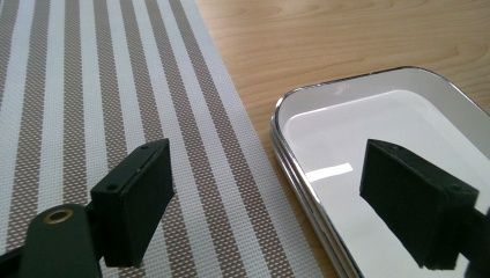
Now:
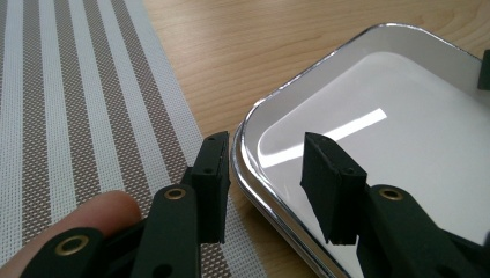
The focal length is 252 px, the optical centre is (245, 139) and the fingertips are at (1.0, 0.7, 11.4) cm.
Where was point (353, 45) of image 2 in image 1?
[387, 75]
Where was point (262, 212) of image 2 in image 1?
[312, 219]
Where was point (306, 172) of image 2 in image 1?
[372, 182]
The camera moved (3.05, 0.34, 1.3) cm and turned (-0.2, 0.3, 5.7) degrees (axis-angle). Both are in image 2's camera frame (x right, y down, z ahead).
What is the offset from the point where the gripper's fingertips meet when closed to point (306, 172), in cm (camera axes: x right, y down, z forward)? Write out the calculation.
Match in image 1: (372, 182)
Lens distortion: small
With the camera's turn undone = (372, 182) rotated by (0.2, -0.3, -5.7) degrees = (374, 168)
Shift in x = 374 - 306 = 68 px
Pixels from centre = 374 - 245 = 129 px
Depth = (focal length * move right - pixels from centre * move ahead) / shift = (252 * 3.05 - 129 * 1.3) / 68 = (768.6 - 167.7) / 68 = 600.9 / 68 = 8.8 cm
Right of the camera = (x - centre x) * depth / focal length = (306 - 245) * 8.8 / 252 = 2.1 cm
Down from the camera = (y - centre y) * depth / focal length = (172 - 139) * 8.8 / 252 = 1.2 cm
From the fingertips = (right, down, depth) - fingertips = (2.1, 1.2, 8.8) - (1.0, 0.7, 11.4) = (1.1, 0.5, -2.6) cm
Is that point where the fingertips would close? maybe
